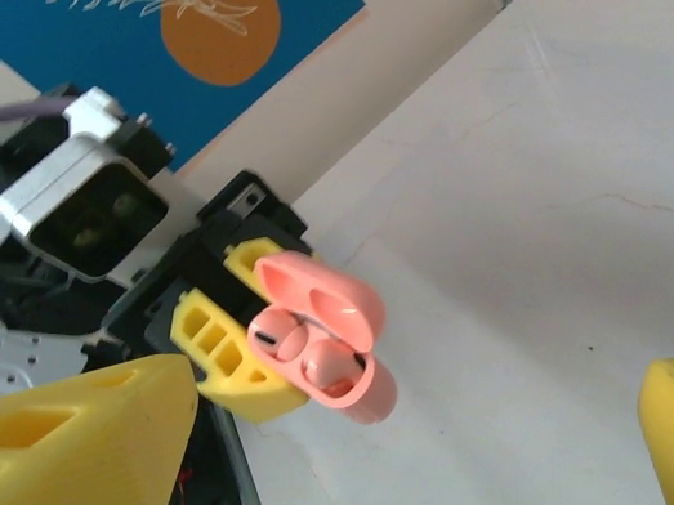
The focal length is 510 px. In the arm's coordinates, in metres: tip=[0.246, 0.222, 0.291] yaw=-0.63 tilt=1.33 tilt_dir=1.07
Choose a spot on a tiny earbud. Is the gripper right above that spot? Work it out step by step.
Tiny earbud: pixel (281, 335)
Spot straight below the gripper: below the image
Offset right in the image ≈ -0.071 m
Offset up in the image ≈ 0.051 m
Image right, in the arm's axes = (cos(yaw), sin(yaw)) = (cos(-0.63), sin(-0.63)) = (0.808, -0.589)
Image up, in the arm's axes = (-sin(yaw), cos(yaw)) = (0.589, 0.808)
Move = offset right × image right + offset up × image up = -0.071 × (0.808, -0.589) + 0.051 × (0.589, 0.808) = (-0.027, 0.083) m
New position = tip + move = (0.246, 0.222) + (-0.027, 0.083) = (0.219, 0.305) m
Distance to move = √((-0.027)² + 0.083²) = 0.087 m
Lined up (within 0.02 m)? 0.087 ≥ 0.02, so no
